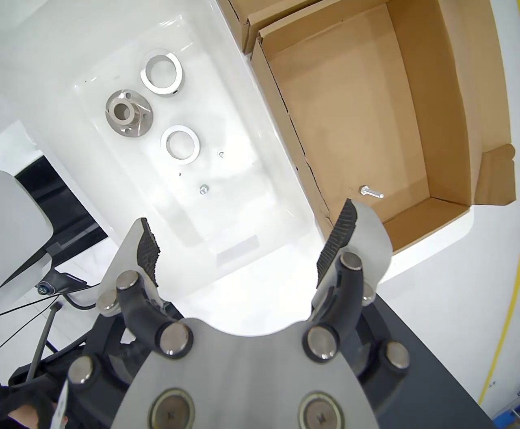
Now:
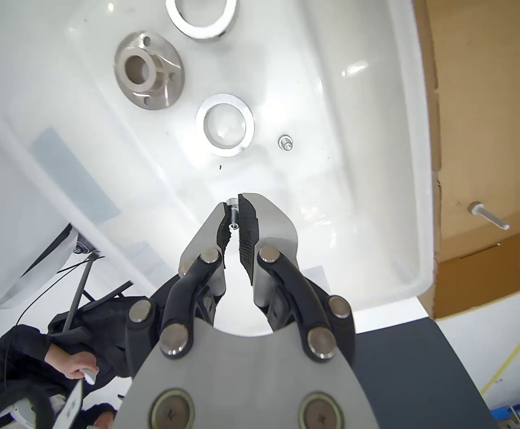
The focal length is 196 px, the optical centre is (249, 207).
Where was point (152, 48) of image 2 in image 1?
[132, 99]
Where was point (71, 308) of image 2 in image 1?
[34, 359]
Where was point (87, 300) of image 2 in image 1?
[50, 352]
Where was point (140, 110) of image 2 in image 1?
[122, 138]
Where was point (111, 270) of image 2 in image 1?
[75, 319]
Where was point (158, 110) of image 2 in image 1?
[135, 137]
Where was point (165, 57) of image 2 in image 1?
[140, 105]
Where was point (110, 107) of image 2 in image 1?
[100, 137]
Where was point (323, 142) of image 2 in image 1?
[247, 152]
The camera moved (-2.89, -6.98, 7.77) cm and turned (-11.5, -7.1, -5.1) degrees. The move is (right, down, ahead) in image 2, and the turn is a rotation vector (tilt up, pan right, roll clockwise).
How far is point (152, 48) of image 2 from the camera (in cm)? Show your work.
Match in image 1: (132, 99)
Lens distortion: too large to triangulate
Depth: about 13.9 cm
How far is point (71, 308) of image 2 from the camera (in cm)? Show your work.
Match in image 1: (34, 359)
Lens distortion: too large to triangulate
Depth: about 84.6 cm
